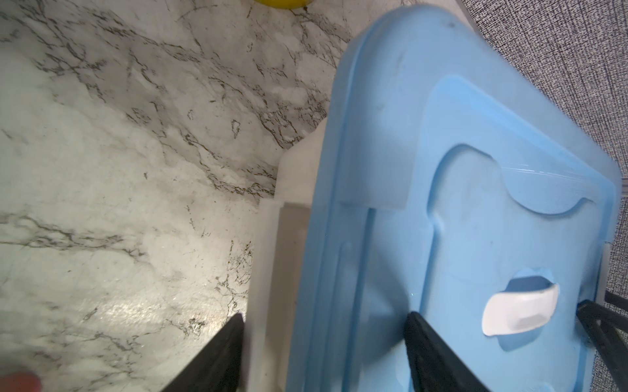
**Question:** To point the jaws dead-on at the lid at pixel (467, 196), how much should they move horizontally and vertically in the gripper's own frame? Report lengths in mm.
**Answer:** 63 millimetres right, 47 millimetres up.

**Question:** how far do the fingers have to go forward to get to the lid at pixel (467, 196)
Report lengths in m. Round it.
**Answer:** About 0.02 metres.

